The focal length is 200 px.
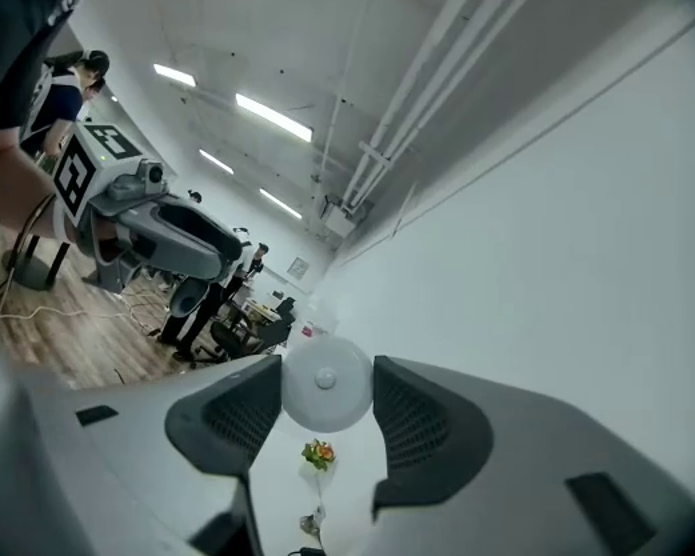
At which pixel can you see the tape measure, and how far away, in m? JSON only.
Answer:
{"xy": [324, 380], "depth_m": 0.094}

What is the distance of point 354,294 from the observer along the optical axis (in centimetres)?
158.2

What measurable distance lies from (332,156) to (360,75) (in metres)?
1.370

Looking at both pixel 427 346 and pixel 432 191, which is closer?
pixel 427 346

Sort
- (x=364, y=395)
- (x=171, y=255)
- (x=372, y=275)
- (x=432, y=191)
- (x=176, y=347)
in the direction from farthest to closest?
(x=176, y=347), (x=372, y=275), (x=432, y=191), (x=171, y=255), (x=364, y=395)

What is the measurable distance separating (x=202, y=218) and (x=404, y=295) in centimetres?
79.9

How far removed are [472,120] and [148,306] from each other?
3.801 metres

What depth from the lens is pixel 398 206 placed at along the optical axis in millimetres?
1802

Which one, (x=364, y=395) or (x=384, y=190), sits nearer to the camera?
(x=364, y=395)

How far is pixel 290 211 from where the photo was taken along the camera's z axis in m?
4.666

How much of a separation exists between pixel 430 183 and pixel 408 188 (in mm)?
497

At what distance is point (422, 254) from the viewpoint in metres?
0.911

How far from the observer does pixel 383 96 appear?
168.2cm

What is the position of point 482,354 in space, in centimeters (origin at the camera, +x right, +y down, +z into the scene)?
(29.7, 17.0, 39.8)

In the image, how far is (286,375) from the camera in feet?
0.315

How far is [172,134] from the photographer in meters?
3.273

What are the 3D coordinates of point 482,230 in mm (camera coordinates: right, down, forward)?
(446, -150, 596)

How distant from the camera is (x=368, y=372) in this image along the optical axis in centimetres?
10.0
